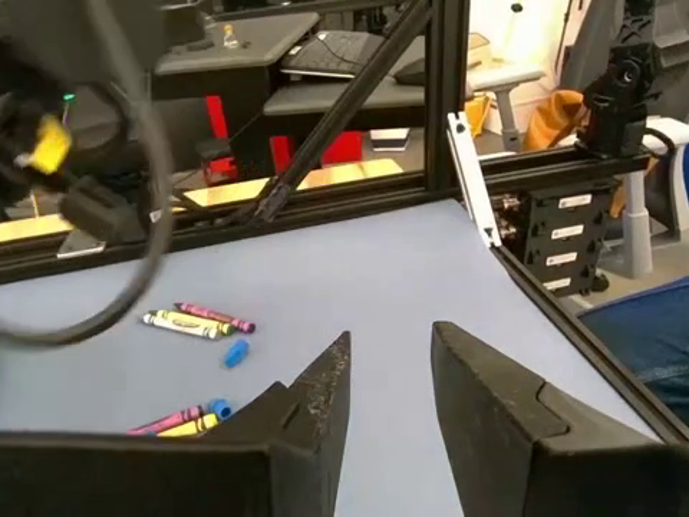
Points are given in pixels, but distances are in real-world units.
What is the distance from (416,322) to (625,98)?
403 mm

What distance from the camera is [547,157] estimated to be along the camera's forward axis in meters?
0.625

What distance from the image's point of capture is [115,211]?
281 mm

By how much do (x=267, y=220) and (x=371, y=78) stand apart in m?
0.191

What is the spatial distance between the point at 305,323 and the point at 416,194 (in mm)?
244

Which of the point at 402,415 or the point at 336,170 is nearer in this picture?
the point at 402,415

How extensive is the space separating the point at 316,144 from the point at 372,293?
187mm

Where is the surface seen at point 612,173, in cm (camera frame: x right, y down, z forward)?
(34.1, -10.9, 59.5)

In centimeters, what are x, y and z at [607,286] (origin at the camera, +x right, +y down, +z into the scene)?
(88.0, 9.4, 155.9)

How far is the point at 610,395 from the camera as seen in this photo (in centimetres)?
31.5

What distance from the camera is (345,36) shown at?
113.0 centimetres

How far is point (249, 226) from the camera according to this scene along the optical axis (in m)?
0.530

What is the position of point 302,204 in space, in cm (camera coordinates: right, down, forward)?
(-5.2, -6.6, 56.8)

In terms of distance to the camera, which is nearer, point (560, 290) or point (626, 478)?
point (626, 478)

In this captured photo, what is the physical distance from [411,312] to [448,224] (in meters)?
0.158

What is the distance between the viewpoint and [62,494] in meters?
0.036

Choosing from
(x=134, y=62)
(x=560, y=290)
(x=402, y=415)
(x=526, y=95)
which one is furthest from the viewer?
(x=526, y=95)

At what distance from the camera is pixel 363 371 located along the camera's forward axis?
349 millimetres

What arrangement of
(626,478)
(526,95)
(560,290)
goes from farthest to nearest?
(526,95) → (560,290) → (626,478)

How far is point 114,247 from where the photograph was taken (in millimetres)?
506

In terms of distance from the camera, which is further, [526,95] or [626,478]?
[526,95]

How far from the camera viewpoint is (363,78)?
492mm

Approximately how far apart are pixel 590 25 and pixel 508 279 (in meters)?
1.292
